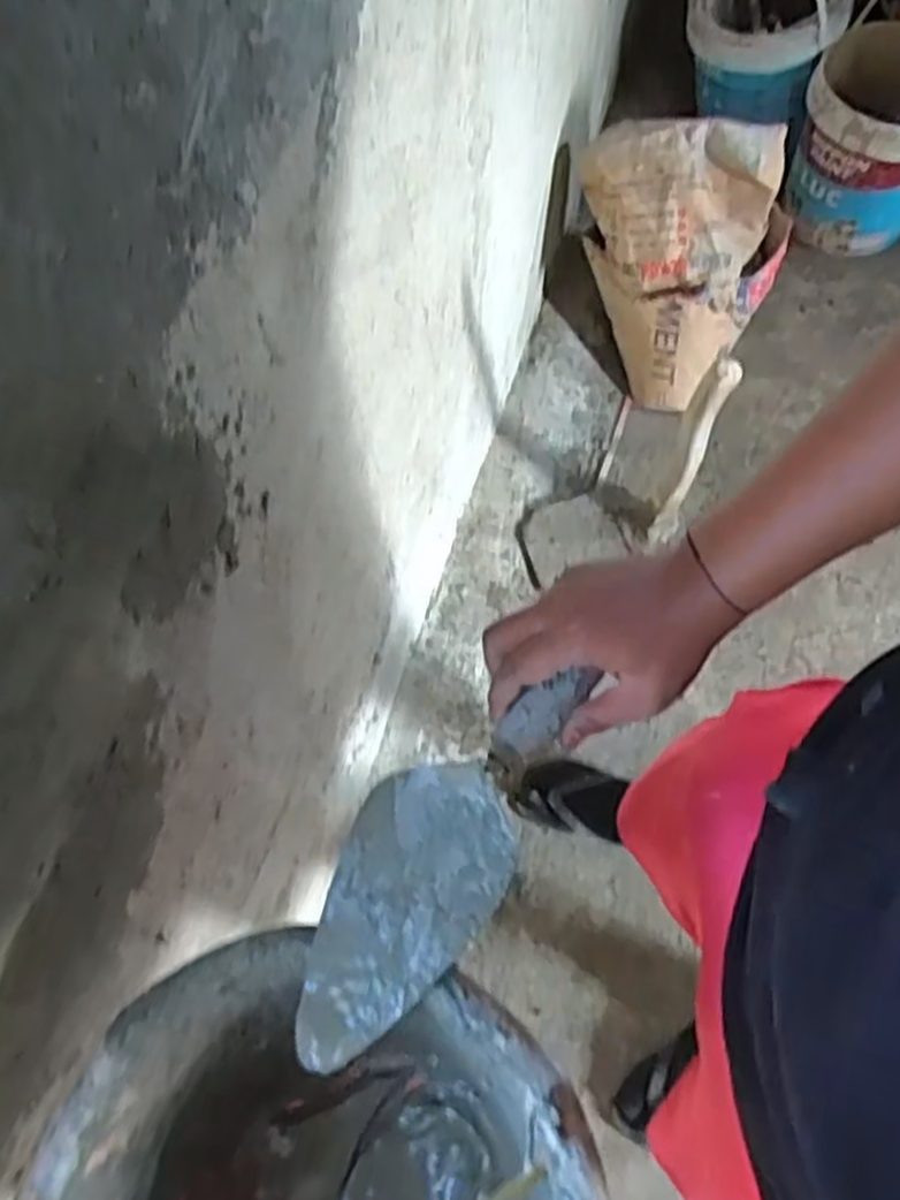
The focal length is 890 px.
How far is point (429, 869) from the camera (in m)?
0.459
